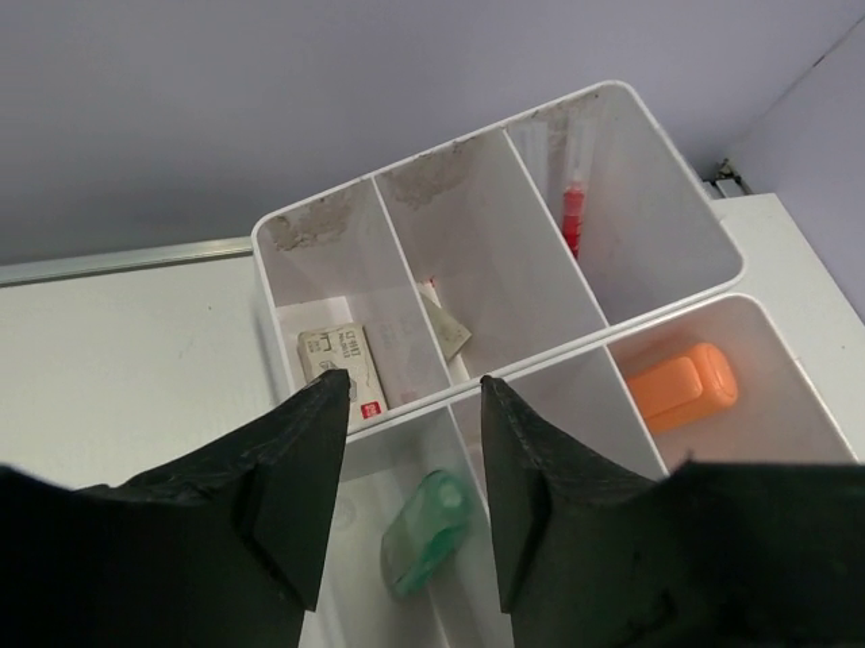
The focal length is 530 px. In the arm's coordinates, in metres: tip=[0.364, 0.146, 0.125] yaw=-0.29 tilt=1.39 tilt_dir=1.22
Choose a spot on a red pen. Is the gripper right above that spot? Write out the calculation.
Red pen: at (573, 215)
Spot straight below the gripper: (387, 419)
Gap right in the image ≈ 0.074 m
Gap up in the image ≈ 0.095 m
Image right, in the arm's axes = (cos(yaw), sin(yaw)) = (cos(-0.29), sin(-0.29)) = (0.958, -0.286)
Image up, in the arm's axes = (-sin(yaw), cos(yaw)) = (0.286, 0.958)
Move = gap right × image right + gap up × image up = 0.074 × (0.958, -0.286) + 0.095 × (0.286, 0.958) = (0.098, 0.070) m
Target = tip + move = (0.364, 0.146) + (0.098, 0.070) = (0.462, 0.216) m
Length of the move = √(0.098² + 0.070²) = 0.120 m
Lined up (within 0.02 m)? 0.120 ≥ 0.02, so no
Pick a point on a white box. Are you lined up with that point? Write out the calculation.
White box: at (649, 188)
Spot straight below the gripper: (387, 419)
Gap right in the image ≈ 0.088 m
Gap up in the image ≈ 0.087 m
Image right, in the arm's axes = (cos(yaw), sin(yaw)) = (cos(-0.29), sin(-0.29)) = (0.958, -0.286)
Image up, in the arm's axes = (-sin(yaw), cos(yaw)) = (0.286, 0.958)
Move = gap right × image right + gap up × image up = 0.088 × (0.958, -0.286) + 0.087 × (0.286, 0.958) = (0.109, 0.058) m
Target = tip + move = (0.364, 0.146) + (0.109, 0.058) = (0.473, 0.204) m
Length of the move = √(0.109² + 0.058²) = 0.123 m
Lined up (within 0.02 m)? 0.123 ≥ 0.02, so no
